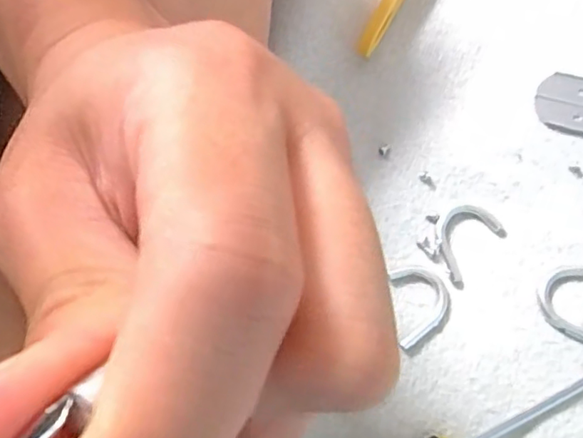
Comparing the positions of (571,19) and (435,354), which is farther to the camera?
(571,19)

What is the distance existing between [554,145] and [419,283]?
0.117 meters

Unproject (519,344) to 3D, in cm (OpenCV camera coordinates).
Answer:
(12.5, 6.9, 31.1)

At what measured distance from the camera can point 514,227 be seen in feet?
1.074

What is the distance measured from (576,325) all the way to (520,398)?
5.1cm

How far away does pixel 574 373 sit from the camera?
30.5cm

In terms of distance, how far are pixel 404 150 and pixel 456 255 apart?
0.069m

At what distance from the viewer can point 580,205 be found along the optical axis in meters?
0.329

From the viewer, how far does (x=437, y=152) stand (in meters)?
0.333

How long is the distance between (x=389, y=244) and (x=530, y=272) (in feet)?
0.268

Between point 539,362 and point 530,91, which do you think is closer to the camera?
point 539,362

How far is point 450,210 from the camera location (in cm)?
32.9

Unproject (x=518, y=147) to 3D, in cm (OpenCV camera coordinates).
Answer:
(13.5, -4.3, 33.5)

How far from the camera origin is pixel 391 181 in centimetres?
33.2

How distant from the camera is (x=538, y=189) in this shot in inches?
13.06

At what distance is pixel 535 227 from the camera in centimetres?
32.7

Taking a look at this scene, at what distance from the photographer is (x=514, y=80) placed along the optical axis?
342 mm

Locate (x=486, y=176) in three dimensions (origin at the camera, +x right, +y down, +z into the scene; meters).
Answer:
(0.115, -0.025, 0.331)

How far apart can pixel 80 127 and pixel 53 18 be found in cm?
6.0

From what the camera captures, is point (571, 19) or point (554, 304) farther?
point (571, 19)
